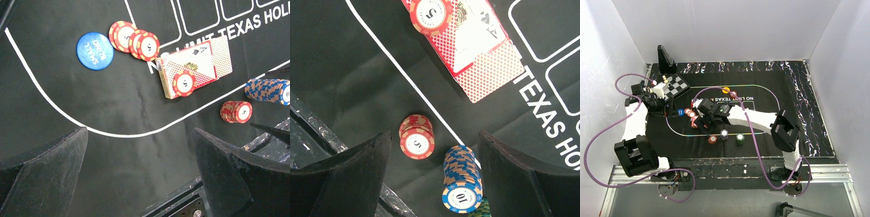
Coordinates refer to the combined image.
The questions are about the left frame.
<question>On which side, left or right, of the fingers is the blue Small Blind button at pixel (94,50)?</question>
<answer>left</answer>
